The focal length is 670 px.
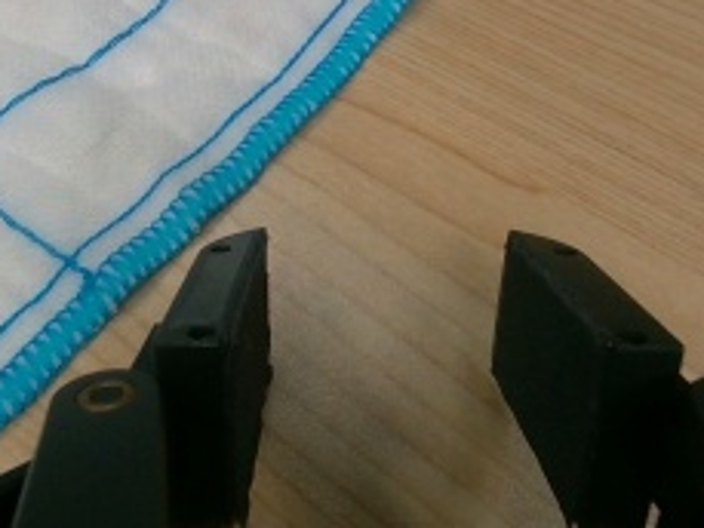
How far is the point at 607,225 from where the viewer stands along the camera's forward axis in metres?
0.132

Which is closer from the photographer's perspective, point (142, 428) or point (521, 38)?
point (142, 428)

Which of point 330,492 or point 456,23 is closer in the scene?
point 330,492

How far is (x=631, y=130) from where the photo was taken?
0.144 m

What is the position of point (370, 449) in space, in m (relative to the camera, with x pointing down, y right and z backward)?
(0.029, 0.003, -0.106)

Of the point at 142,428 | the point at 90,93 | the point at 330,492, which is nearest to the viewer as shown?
the point at 142,428

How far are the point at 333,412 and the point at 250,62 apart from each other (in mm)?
79

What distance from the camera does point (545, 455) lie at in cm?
8.2

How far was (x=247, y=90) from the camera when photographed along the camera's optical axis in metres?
0.139

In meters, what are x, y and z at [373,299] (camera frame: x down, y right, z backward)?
(0.006, 0.004, -0.119)

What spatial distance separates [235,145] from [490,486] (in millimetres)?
78

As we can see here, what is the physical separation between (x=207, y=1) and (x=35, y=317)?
0.083 meters

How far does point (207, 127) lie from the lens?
0.439ft

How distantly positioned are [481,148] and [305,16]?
2.01 inches

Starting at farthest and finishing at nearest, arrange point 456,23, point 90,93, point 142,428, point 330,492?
point 456,23 → point 90,93 → point 330,492 → point 142,428

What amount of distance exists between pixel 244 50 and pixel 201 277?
0.079 meters

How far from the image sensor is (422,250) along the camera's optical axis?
0.410ft

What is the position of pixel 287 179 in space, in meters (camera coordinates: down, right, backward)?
(-0.017, -0.013, -0.130)

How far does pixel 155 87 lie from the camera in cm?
13.8

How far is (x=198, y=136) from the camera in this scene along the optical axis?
13.2cm

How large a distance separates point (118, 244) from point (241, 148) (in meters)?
0.031

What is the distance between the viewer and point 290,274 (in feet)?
0.394

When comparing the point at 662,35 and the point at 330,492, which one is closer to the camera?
the point at 330,492
